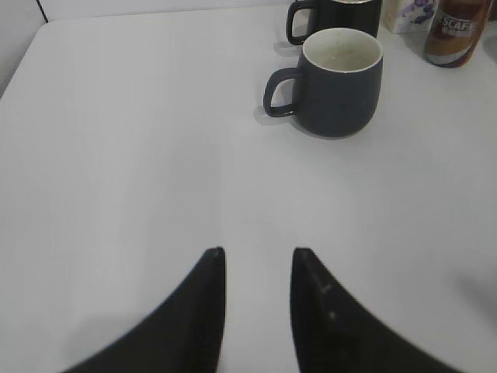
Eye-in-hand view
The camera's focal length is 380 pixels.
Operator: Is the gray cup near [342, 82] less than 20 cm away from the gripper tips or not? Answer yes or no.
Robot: No
